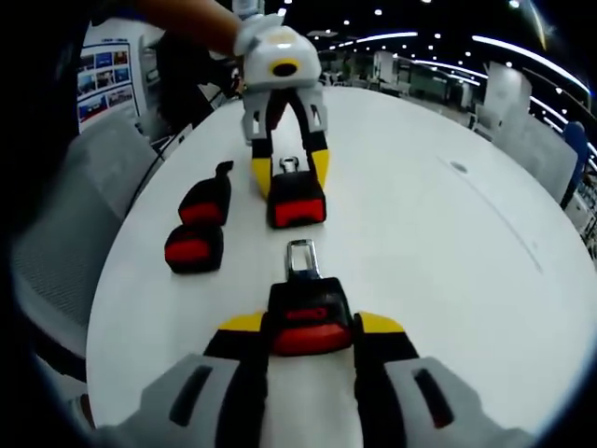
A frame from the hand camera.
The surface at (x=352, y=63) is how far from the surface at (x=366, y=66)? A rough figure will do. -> The real-world distance between the surface at (x=366, y=66) and the surface at (x=352, y=63) is approximately 43 centimeters.
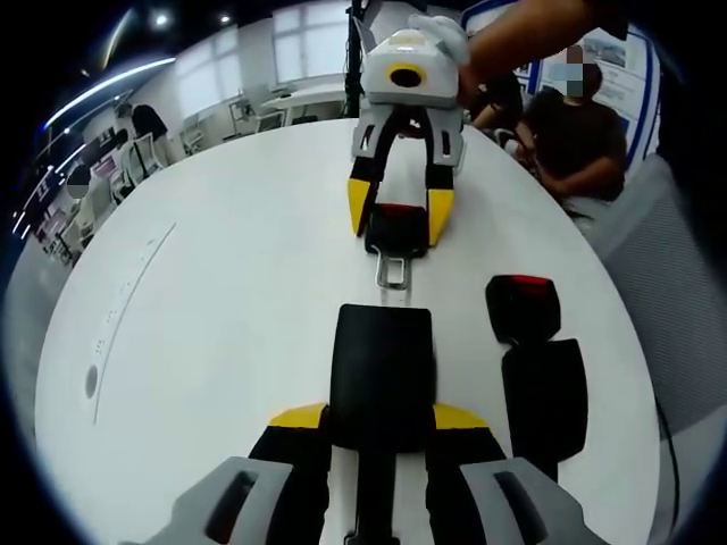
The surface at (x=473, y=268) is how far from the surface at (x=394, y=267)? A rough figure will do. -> The real-world distance between the surface at (x=394, y=267) and the surface at (x=473, y=268) is approximately 6 centimeters.
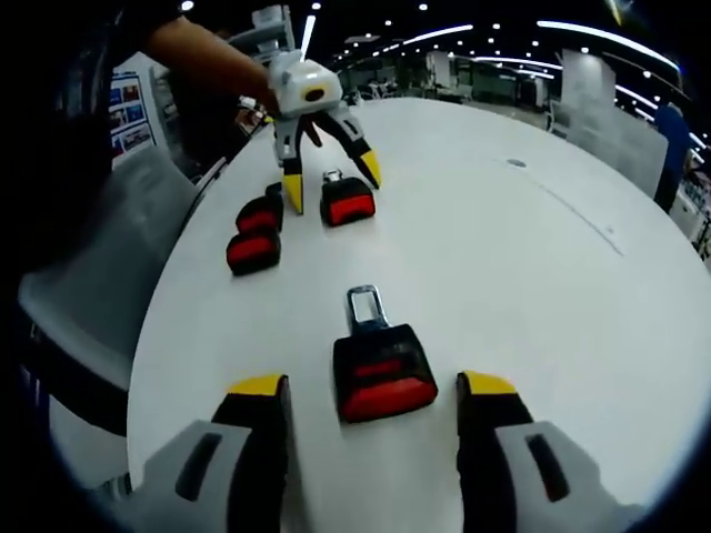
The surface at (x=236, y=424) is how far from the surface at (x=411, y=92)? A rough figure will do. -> The real-world distance between the surface at (x=411, y=92) and the surface at (x=236, y=424) is approximately 583 centimeters.
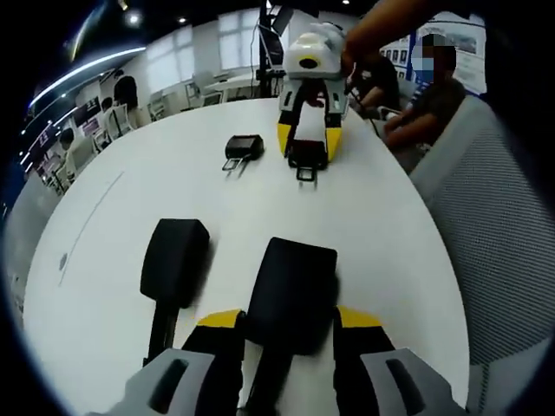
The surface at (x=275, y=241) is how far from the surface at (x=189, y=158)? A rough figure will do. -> The real-world distance between the surface at (x=189, y=158) and the surface at (x=275, y=241) is approximately 24 centimeters.
